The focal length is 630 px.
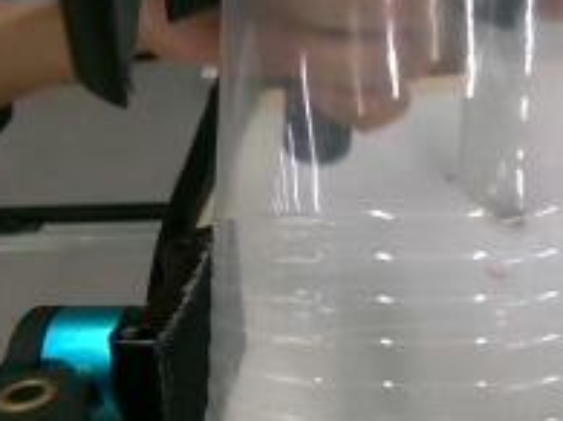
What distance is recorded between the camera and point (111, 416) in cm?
7.8

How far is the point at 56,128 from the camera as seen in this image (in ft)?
7.14

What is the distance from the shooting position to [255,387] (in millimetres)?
103

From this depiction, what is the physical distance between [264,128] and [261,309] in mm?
36

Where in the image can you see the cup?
(428, 327)

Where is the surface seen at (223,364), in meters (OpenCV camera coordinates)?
(-0.009, 0.026, 0.106)

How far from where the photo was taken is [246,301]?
0.11m

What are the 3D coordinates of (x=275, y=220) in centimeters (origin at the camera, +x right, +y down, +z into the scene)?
(-0.1, 0.2, 11.9)

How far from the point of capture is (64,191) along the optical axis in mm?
1815

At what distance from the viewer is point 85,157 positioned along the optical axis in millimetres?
1984

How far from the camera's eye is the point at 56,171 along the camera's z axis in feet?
6.28

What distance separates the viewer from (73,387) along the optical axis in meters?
0.07
